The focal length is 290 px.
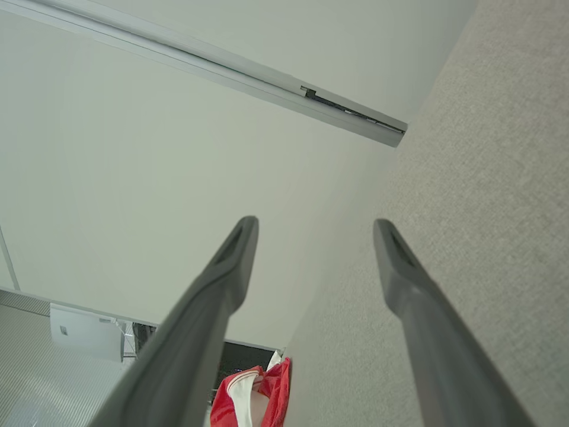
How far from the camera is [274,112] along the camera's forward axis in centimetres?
65.0

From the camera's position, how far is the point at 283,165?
0.72 metres

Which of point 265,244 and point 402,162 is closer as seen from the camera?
point 402,162

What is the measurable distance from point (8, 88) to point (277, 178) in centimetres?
64.9

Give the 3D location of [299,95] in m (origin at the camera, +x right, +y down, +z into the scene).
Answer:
(0.032, -0.257, 0.628)

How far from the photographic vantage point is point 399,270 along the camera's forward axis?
0.255ft

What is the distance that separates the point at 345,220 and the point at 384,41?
0.44 metres

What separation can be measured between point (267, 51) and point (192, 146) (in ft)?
0.94

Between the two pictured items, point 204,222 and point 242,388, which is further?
point 204,222

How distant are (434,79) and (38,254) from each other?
4.216 feet

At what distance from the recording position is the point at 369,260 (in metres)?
0.34

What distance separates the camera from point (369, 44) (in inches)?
21.38

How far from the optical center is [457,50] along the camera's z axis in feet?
0.98

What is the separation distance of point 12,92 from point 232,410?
85.1cm

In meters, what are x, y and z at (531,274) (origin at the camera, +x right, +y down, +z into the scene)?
(0.131, 0.033, 0.138)

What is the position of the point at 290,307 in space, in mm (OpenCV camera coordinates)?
(24, 339, 1056)

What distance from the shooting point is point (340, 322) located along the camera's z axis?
0.36m

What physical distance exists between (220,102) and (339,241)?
1.578ft

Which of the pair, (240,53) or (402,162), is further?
(240,53)

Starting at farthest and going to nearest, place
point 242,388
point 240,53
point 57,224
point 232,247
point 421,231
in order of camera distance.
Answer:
point 57,224 > point 240,53 > point 242,388 > point 421,231 > point 232,247

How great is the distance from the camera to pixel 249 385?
527 millimetres

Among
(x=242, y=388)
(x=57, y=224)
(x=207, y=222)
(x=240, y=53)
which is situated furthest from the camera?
(x=57, y=224)

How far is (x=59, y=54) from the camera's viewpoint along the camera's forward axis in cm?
64.3
